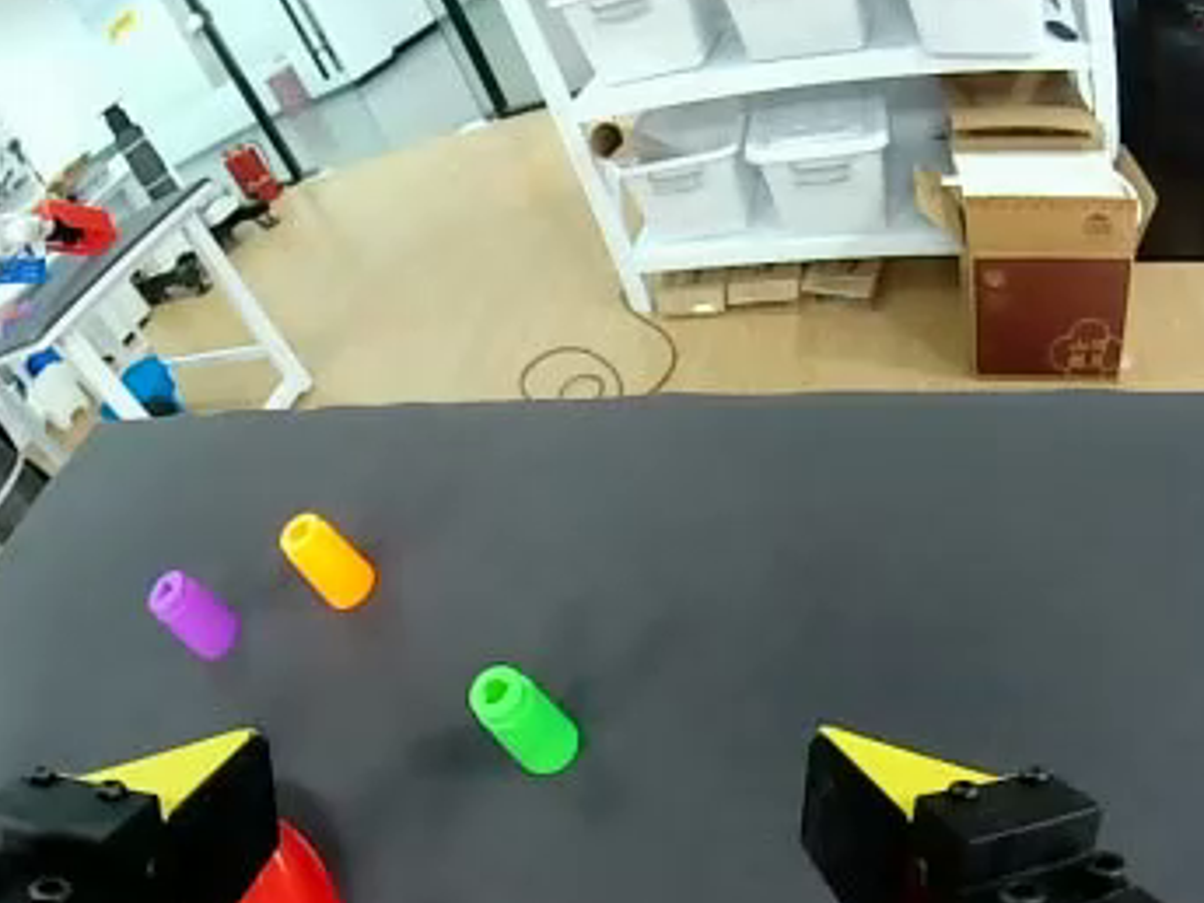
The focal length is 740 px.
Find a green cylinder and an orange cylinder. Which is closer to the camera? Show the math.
Green cylinder: at (509, 701), depth ≈ 27.7 cm
Orange cylinder: at (313, 544), depth ≈ 39.2 cm
Depths: 27.7 < 39.2
Closer: green cylinder
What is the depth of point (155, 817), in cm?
7.2
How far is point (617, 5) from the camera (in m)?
1.361
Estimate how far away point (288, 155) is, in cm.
398.0
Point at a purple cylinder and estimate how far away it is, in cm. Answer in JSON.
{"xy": [180, 596], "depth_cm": 40.4}
